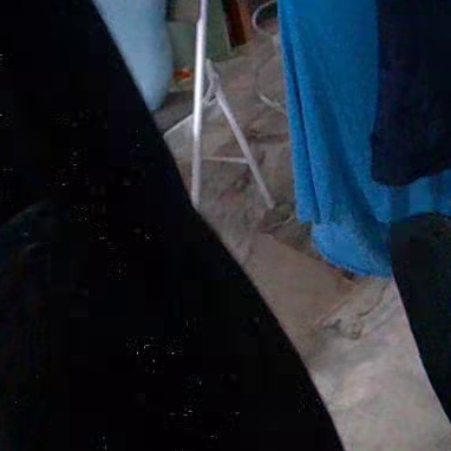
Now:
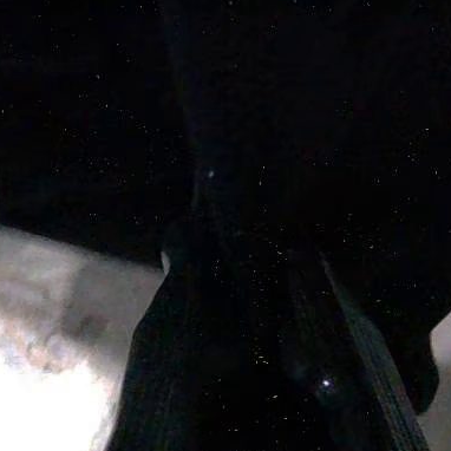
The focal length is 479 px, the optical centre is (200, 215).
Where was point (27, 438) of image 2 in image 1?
out of view
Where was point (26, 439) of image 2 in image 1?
out of view
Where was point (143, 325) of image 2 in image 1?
on the gripper
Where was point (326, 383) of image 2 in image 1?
on the gripper
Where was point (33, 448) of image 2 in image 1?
out of view
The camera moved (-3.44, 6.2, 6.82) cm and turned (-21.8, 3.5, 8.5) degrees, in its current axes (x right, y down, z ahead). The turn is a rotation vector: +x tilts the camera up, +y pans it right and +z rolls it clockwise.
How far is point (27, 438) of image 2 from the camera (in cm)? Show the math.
In image 1: out of view, so can't triangulate
Depth ≈ 77.6 cm
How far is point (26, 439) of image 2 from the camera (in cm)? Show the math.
In image 1: out of view, so can't triangulate
Depth ≈ 77.5 cm
